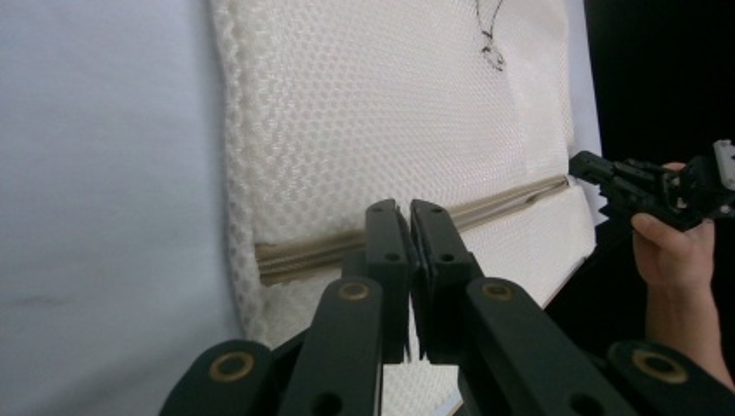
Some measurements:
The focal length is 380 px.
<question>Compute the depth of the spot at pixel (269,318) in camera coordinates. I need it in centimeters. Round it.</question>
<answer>10 centimeters</answer>
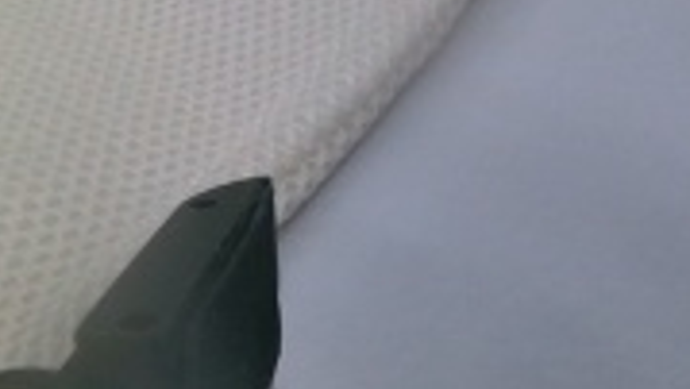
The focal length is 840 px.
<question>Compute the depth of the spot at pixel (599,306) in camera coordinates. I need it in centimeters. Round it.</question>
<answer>15 centimeters</answer>
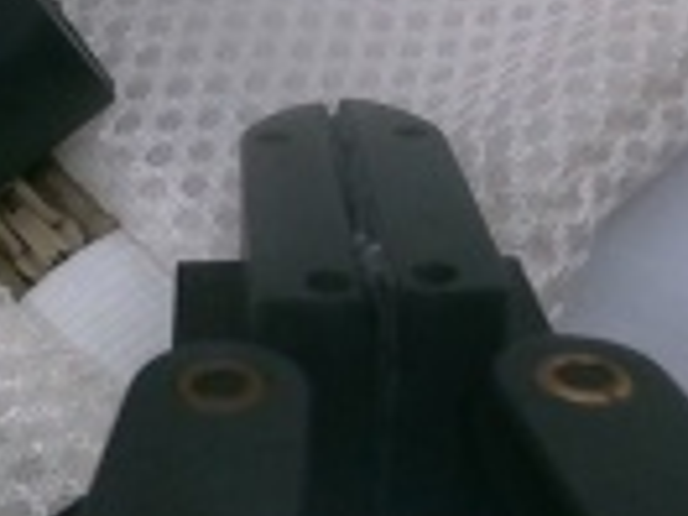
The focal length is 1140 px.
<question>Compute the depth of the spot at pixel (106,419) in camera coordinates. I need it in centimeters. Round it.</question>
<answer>9 centimeters</answer>
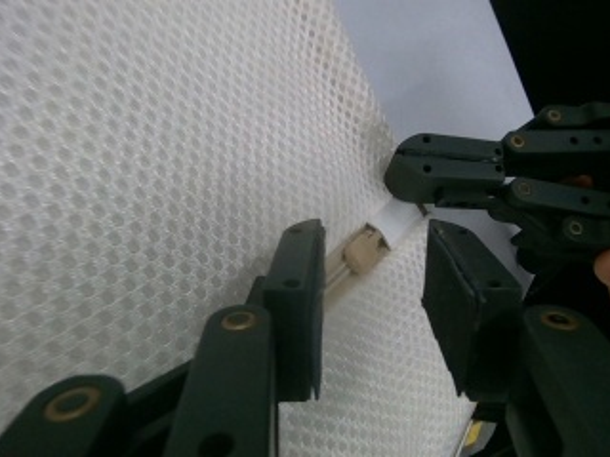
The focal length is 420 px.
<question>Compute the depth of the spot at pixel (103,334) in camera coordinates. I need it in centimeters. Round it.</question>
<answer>9 centimeters</answer>
